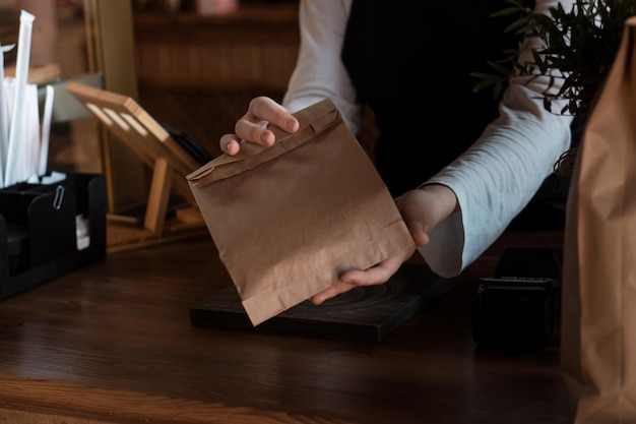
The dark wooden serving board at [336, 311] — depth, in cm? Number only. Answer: 131.8
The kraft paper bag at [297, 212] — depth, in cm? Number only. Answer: 121.4
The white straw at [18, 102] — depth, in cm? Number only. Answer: 151.8
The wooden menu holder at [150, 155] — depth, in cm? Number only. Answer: 169.7
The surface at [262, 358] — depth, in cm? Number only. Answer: 125.4
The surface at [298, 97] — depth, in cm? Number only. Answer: 177.5
